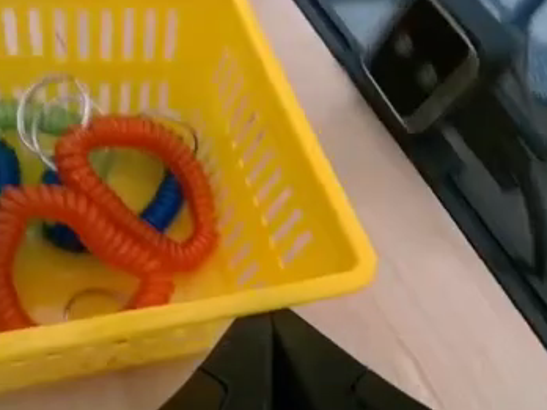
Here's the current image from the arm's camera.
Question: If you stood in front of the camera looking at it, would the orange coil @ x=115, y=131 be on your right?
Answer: yes

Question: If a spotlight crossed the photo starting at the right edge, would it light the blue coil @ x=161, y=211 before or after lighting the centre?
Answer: after

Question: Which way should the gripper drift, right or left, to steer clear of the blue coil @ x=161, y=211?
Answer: right

